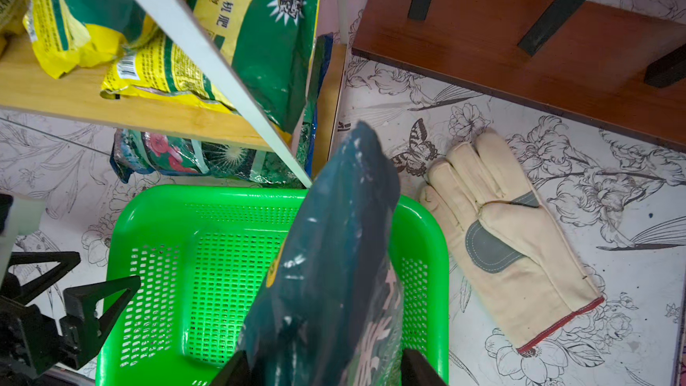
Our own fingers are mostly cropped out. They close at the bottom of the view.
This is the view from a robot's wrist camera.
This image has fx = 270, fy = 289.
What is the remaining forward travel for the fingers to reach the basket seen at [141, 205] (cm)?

Approximately 21.6 cm.

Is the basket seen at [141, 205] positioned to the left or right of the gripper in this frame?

Easy: left.

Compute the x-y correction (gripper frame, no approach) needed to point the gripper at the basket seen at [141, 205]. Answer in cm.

You'd move 21.9 cm to the left and 3.9 cm down.

